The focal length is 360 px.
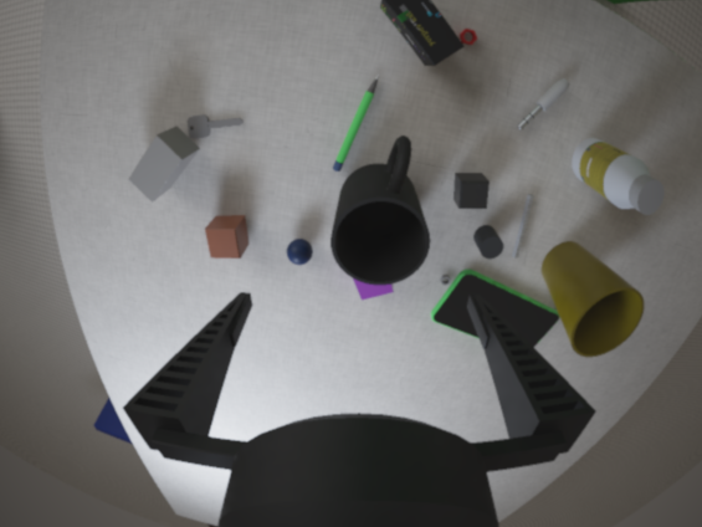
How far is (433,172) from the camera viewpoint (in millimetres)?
315

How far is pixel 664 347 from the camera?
0.429m

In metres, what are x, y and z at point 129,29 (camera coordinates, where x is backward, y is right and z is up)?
(-0.247, -0.210, 0.218)

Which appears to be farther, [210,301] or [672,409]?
[672,409]

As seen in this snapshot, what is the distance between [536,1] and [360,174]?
22.2 centimetres

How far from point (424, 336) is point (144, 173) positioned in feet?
1.135

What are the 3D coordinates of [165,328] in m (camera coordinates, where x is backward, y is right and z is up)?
(-0.435, -0.246, -0.087)

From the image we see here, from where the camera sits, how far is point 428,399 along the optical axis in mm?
482

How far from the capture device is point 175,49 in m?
0.261

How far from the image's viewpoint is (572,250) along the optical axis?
32.3cm

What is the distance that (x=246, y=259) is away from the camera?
14.66 inches

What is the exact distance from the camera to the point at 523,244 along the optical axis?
1.141 feet

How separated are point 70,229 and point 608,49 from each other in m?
0.626

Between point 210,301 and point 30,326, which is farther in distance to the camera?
point 30,326

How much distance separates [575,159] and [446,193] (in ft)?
0.439

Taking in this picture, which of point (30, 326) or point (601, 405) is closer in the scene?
point (601, 405)

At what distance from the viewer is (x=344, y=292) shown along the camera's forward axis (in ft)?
1.276
